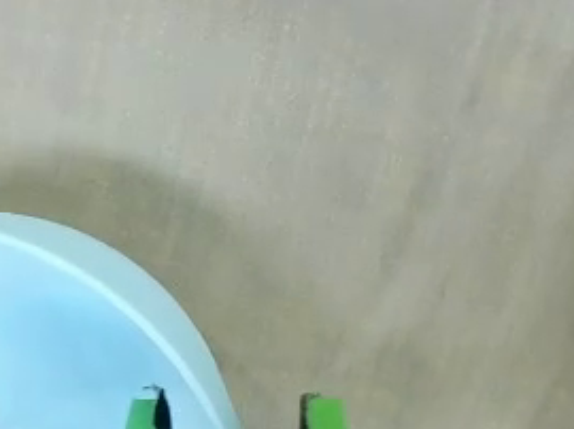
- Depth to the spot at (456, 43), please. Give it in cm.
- 16.2 cm
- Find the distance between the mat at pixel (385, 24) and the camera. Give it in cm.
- 16.3 cm
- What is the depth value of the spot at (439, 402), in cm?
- 18.9 cm
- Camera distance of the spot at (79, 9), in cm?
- 16.8 cm
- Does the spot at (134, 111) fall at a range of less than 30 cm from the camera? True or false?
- True
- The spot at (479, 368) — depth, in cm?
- 18.5 cm
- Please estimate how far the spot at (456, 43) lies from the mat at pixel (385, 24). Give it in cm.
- 1.6 cm
